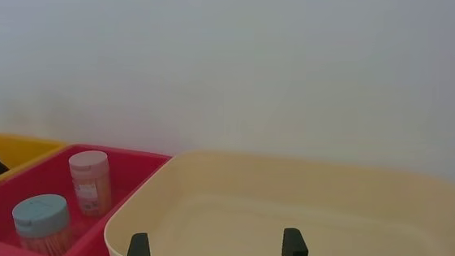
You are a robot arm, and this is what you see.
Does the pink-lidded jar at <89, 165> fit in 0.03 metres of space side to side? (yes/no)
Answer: no
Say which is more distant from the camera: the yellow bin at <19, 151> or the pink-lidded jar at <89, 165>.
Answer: the yellow bin
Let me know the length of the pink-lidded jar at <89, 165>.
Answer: about 0.088 metres
